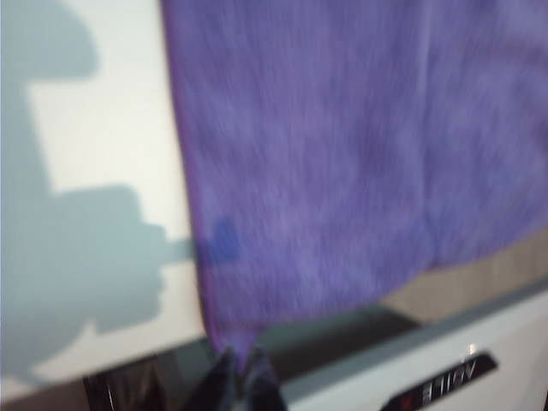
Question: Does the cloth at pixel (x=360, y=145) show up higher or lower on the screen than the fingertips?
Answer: higher

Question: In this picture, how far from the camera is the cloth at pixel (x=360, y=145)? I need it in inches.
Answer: about 8.6 in

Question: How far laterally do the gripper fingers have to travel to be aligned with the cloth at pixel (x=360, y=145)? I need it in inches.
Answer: 2.1 in to the right

